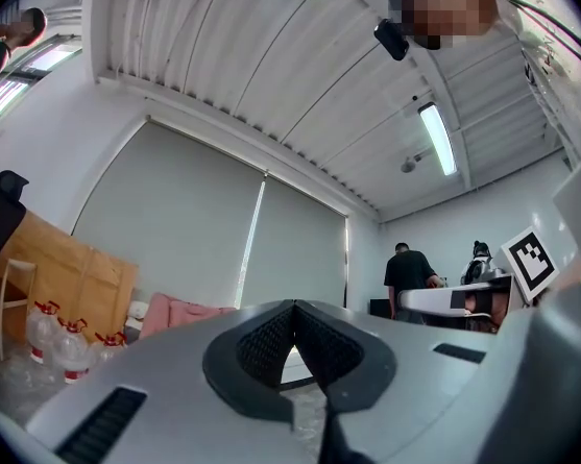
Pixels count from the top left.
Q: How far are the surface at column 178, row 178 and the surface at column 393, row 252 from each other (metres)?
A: 3.7
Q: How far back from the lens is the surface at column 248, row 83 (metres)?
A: 1.3
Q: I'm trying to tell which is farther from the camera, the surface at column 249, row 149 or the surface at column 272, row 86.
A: surface at column 249, row 149
